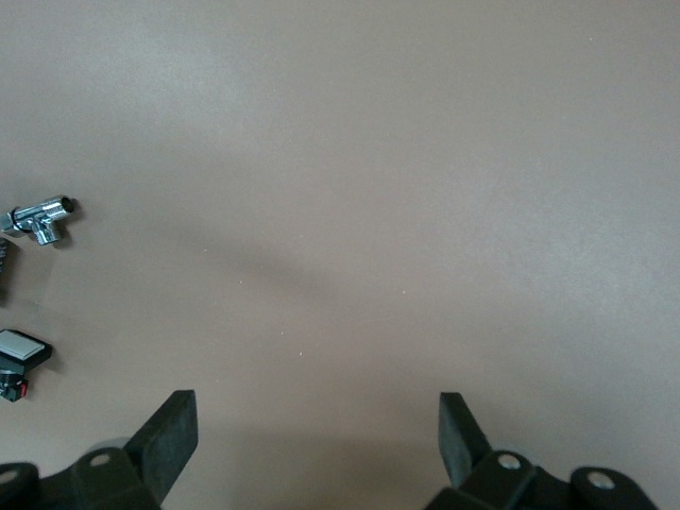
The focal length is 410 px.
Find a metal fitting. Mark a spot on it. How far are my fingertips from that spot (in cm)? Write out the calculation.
Where the fingertips would meet: at (317, 415), depth ≈ 16.4 cm
Metal fitting: at (36, 218), depth ≈ 35.5 cm
Ahead = object depth - fingertip depth = 35.5 - 16.4 = 19.1 cm
Right of the fingertips ≈ -25.7 cm
Down from the fingertips ≈ -9.8 cm
Distance = sqrt(ahead^2 + right^2 + down^2) = sqrt(19.1^2 + (-25.7)^2 + (-9.8)^2) = 33.5 cm
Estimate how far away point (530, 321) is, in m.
0.363
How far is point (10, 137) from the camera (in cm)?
36.7
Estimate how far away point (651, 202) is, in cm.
34.3
